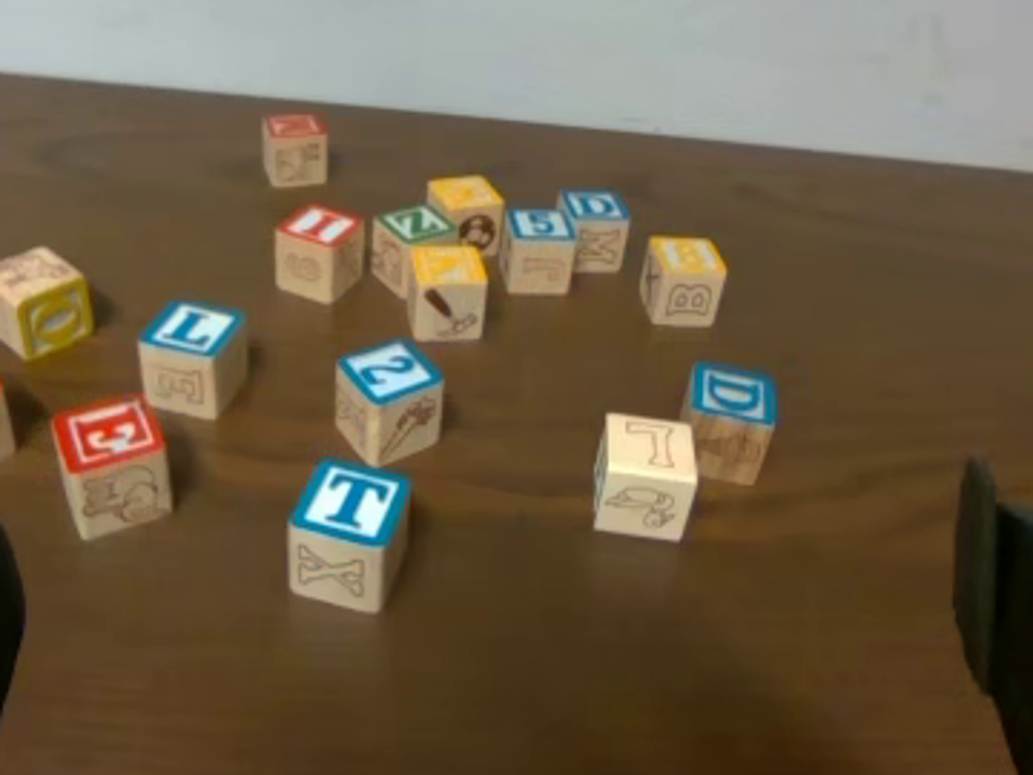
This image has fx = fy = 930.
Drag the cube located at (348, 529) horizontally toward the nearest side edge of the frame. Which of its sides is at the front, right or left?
Left.
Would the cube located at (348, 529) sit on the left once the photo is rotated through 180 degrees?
No.
